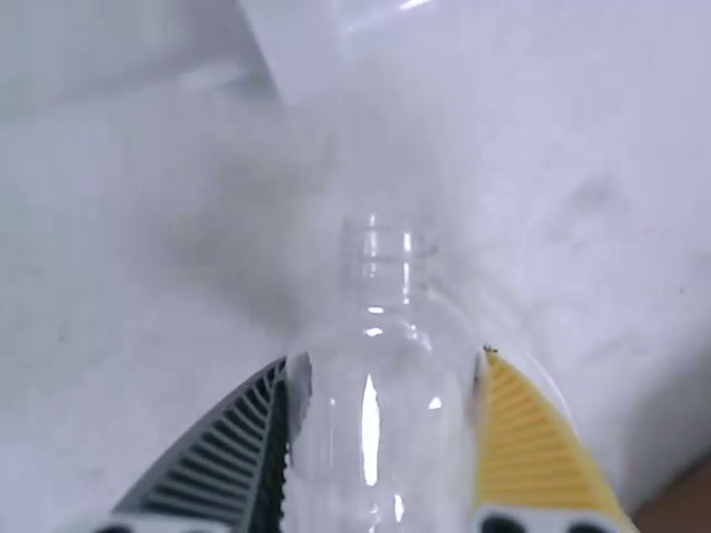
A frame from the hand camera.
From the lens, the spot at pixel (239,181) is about 12.6 cm away.
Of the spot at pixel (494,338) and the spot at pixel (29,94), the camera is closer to the spot at pixel (29,94).
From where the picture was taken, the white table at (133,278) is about 12.8 cm away.
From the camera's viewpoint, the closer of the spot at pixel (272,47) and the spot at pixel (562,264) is the spot at pixel (272,47).
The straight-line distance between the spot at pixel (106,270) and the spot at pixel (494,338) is 10.7 cm.
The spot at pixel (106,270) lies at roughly 12.7 cm from the camera.
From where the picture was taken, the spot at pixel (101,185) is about 12.2 cm away.
